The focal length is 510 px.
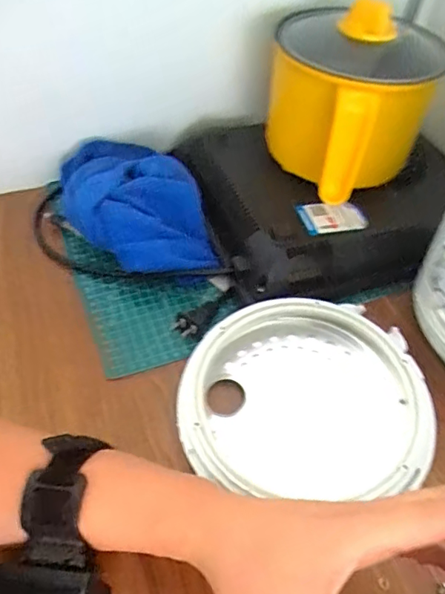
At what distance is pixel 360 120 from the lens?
0.45 m

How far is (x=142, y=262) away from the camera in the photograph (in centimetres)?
51.1

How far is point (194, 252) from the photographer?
51.1 cm

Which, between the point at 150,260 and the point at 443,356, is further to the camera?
the point at 150,260

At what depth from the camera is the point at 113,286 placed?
1.668 feet

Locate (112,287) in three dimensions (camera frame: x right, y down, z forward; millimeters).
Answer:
(-109, -9, 508)

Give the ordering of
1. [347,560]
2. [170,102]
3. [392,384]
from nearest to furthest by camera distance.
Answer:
[347,560], [392,384], [170,102]

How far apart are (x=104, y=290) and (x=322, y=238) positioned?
0.22 meters

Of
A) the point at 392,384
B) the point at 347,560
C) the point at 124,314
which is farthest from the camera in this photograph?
the point at 124,314

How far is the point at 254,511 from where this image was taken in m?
0.28

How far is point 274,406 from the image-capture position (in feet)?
1.39

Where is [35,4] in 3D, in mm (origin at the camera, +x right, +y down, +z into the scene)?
(-103, -161, 284)

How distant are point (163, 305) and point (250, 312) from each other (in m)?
0.09

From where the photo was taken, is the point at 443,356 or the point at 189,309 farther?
the point at 189,309

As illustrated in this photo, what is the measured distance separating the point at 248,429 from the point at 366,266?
0.21 m

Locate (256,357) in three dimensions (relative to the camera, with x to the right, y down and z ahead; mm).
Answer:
(30, 54, 456)

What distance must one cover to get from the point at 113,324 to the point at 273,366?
15.6 centimetres

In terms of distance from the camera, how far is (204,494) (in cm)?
29.8

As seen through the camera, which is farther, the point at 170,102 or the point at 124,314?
the point at 170,102

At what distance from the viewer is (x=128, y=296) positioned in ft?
1.64

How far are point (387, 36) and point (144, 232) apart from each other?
0.962 feet

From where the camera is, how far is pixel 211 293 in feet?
1.66
